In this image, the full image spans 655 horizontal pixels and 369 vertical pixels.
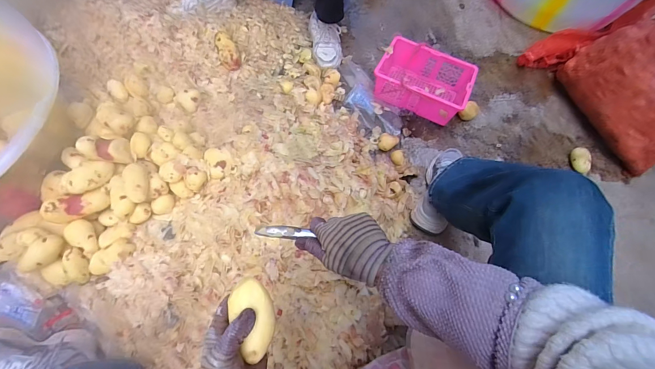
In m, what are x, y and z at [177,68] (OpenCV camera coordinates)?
(-0.479, -0.369, 1.005)

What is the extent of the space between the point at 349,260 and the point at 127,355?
2.016 feet

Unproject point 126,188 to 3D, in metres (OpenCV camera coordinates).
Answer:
(-0.505, 0.009, 0.789)

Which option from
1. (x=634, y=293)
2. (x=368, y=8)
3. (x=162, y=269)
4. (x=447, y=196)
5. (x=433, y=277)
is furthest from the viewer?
(x=368, y=8)

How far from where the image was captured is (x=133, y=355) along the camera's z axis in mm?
695

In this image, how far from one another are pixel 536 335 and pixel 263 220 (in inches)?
22.01

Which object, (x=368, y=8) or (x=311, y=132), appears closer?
(x=311, y=132)

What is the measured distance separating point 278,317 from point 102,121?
71.3cm

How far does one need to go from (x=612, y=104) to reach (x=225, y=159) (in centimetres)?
111.5

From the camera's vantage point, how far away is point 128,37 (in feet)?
3.268

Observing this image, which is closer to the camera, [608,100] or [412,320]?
[412,320]

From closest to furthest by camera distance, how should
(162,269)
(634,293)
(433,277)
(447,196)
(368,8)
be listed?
(433,277)
(447,196)
(162,269)
(634,293)
(368,8)

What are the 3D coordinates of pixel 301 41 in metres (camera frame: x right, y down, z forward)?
(-0.096, -0.532, 1.174)

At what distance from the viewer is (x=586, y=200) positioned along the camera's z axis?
372mm

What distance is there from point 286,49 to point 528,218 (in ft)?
3.323

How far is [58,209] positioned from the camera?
752 mm

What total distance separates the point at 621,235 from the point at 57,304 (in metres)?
1.554

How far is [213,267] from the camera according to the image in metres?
0.773

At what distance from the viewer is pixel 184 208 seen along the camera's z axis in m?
0.847

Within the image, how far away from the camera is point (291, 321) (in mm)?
662

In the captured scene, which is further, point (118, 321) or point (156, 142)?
point (156, 142)

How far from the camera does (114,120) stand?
86.1 cm

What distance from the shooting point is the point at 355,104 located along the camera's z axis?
1.039 meters
